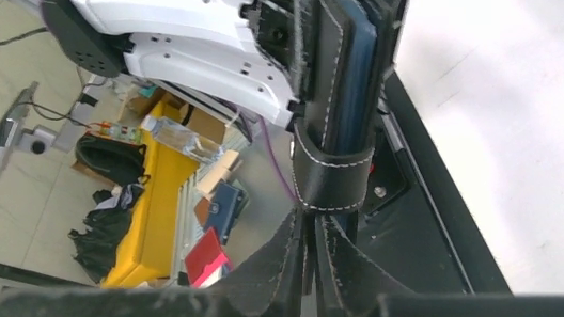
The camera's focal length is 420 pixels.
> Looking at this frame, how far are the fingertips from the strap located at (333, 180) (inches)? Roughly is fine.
1 in
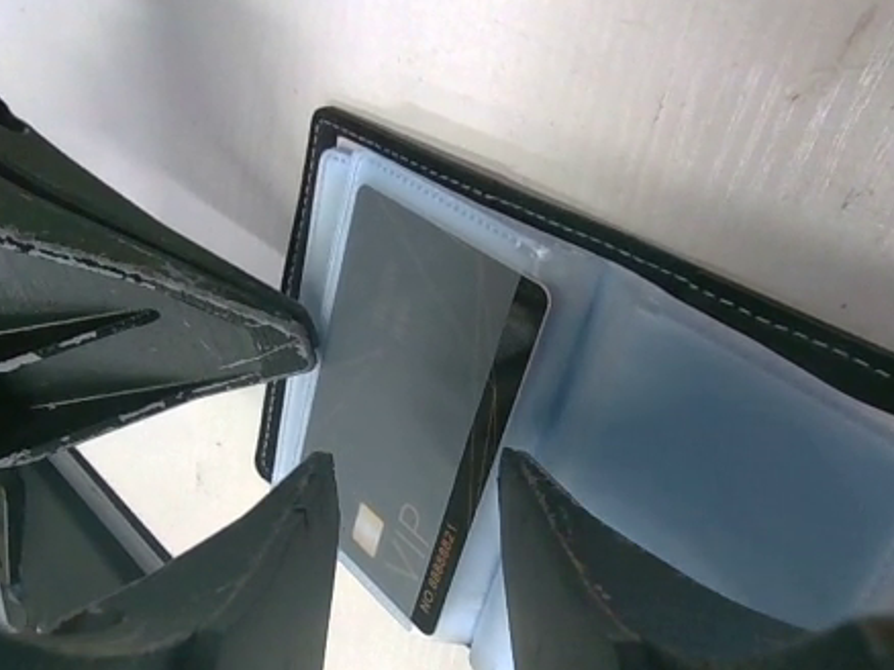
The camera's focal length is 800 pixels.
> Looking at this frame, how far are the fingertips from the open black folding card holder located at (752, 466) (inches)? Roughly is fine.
2 in
